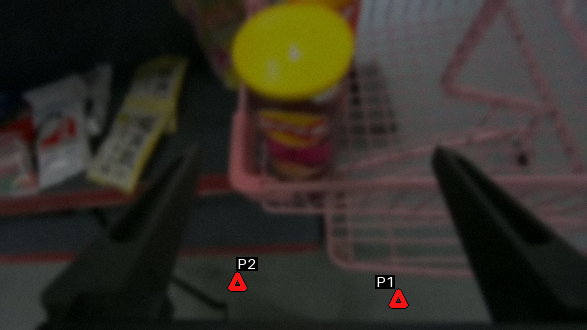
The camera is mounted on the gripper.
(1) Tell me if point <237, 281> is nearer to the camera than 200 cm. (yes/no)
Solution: Yes.
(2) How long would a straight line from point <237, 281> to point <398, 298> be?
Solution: About 48.8 cm apart.
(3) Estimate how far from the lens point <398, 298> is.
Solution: It's about 82.8 cm away.
